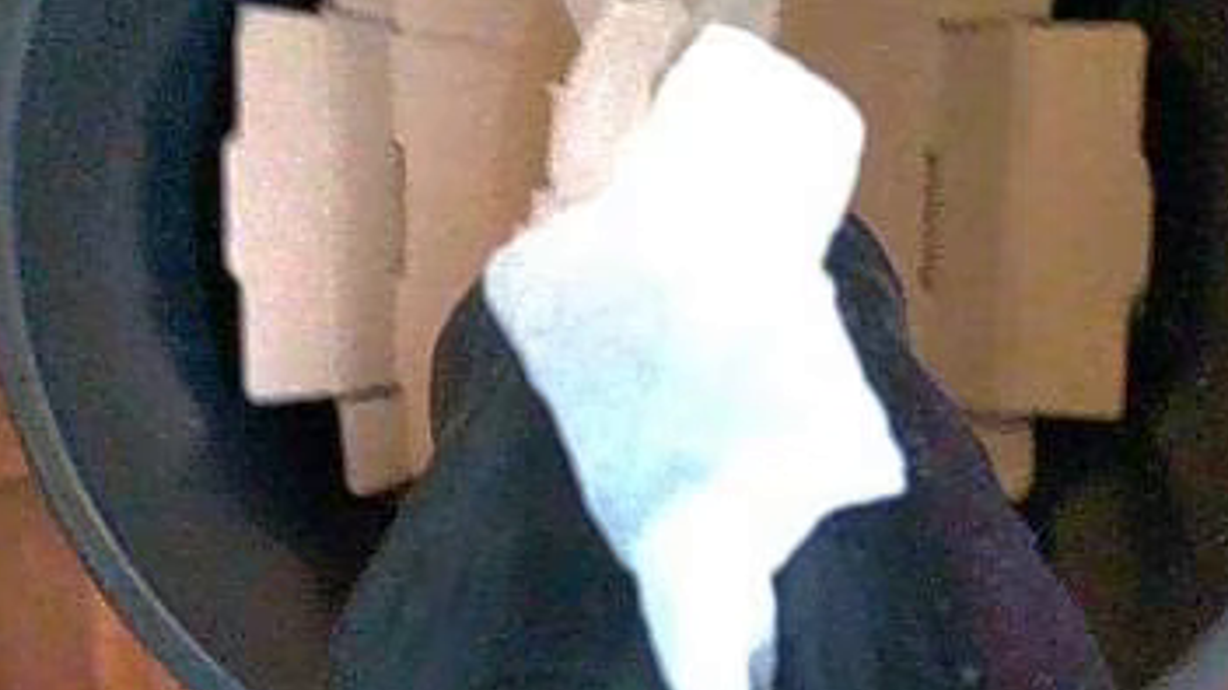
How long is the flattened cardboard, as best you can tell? About 9.7 cm.
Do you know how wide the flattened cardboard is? About 5.8 cm.
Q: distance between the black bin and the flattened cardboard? About 23.6 cm.
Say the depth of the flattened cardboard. About 35.0 cm.
